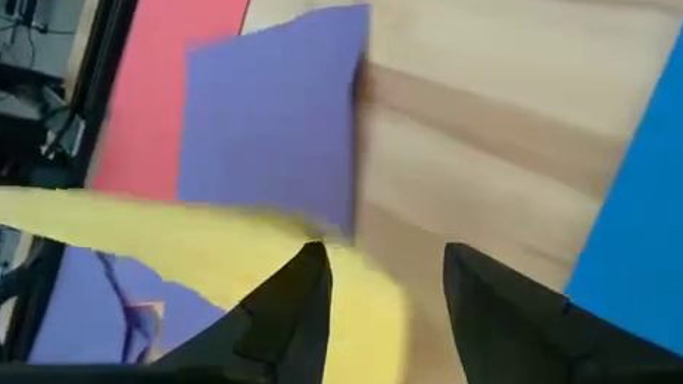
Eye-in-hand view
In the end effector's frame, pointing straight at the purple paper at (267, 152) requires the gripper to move down.
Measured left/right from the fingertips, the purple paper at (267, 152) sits 0.079m left.
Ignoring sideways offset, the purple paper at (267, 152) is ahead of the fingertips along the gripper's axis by 0.298m.
